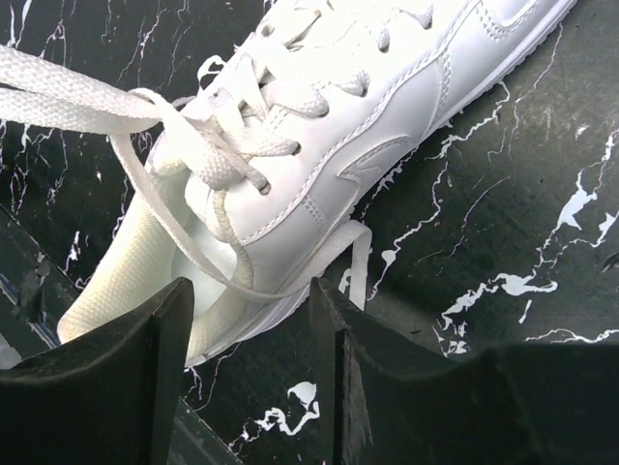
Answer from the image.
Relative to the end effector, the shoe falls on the right.
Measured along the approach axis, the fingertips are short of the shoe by 32 millimeters.
